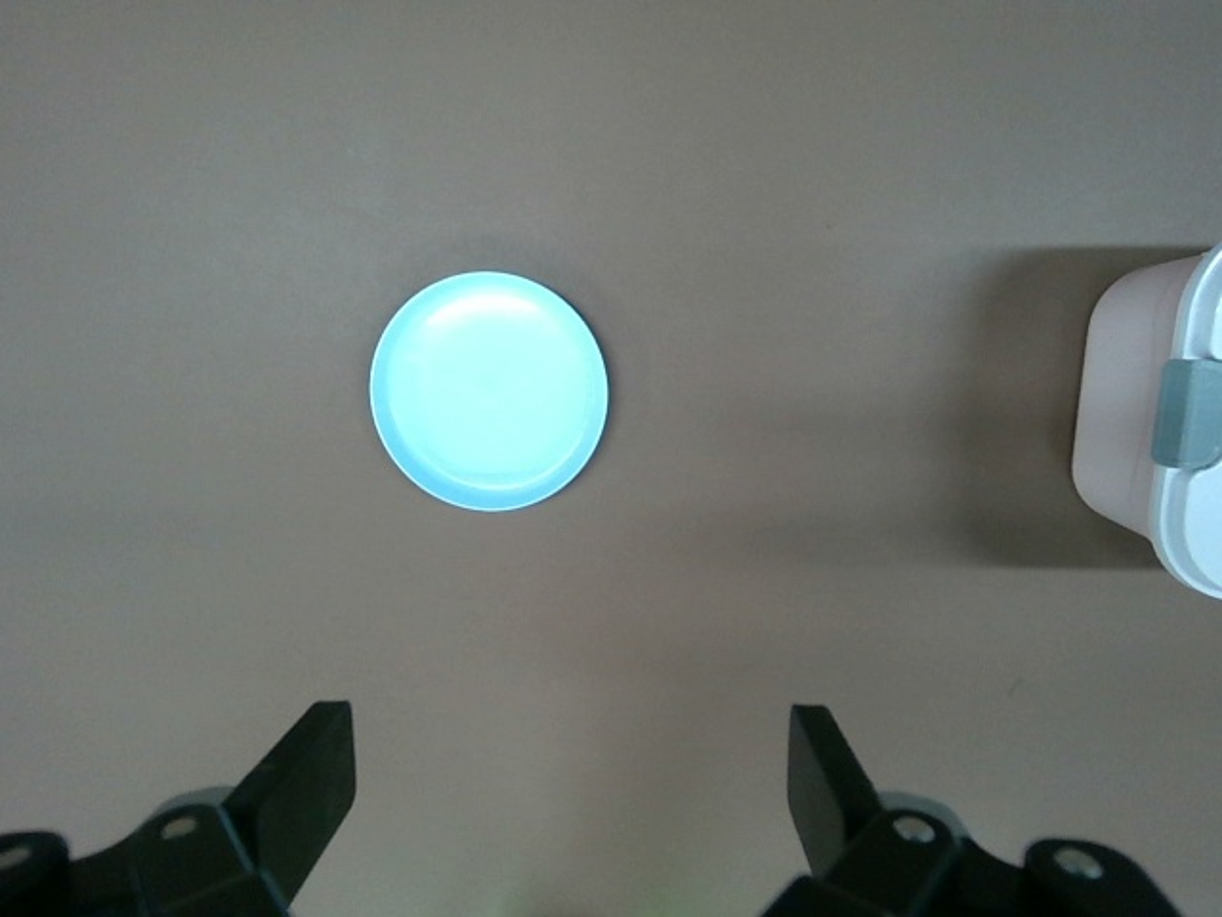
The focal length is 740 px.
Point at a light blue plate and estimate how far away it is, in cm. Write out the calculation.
Position in the image: (489, 371)
Edges: (404, 306), (574, 476)
Size in pixels = √((574 − 404)² + (476 − 306)²) = 240 px
True size ≈ 18.6 cm
Depth = focal length × true size / size in pixels = 740 × 18.6 / 240 = 57.4 cm
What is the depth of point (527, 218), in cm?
56.9
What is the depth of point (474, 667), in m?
0.637
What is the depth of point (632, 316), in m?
0.582
